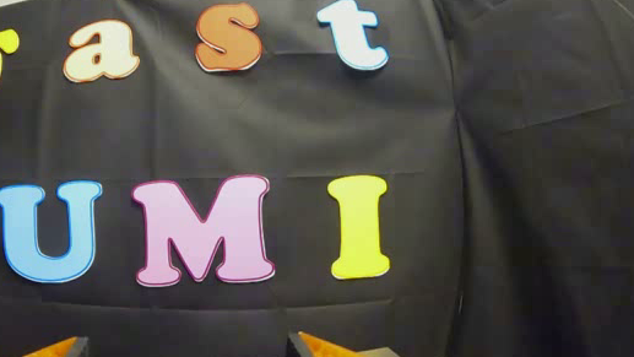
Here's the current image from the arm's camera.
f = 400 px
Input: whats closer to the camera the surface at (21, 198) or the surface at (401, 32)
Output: surface at (21, 198)
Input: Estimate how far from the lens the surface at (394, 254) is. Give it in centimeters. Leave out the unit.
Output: 105.9
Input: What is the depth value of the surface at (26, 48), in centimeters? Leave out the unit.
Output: 93.3
